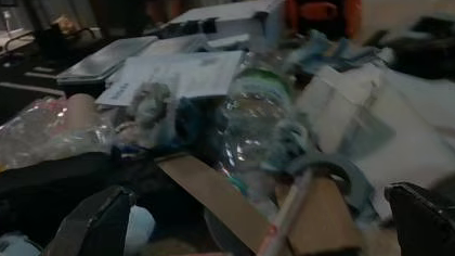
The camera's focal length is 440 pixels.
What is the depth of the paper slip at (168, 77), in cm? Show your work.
True size ≈ 12.9 cm
Opposite edges: (114, 83), (236, 70)
Size in pixels = √((236 - 114)² + (83 - 70)²) = 123 px
Depth = focal length × true size / size in pixels = 440 × 12.9 / 123 = 46.1 cm
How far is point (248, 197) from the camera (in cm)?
31.6
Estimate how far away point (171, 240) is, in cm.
31.3
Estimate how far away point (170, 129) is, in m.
0.368
